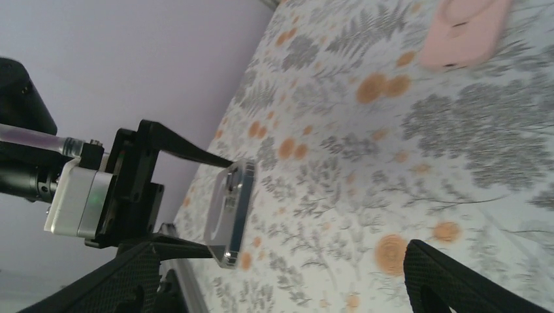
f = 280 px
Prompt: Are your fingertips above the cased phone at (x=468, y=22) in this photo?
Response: no

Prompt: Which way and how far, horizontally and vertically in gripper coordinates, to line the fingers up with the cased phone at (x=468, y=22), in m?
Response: right by 0.191 meters, up by 0.076 meters

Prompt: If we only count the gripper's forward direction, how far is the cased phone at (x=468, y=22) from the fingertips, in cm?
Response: about 26.0 centimeters

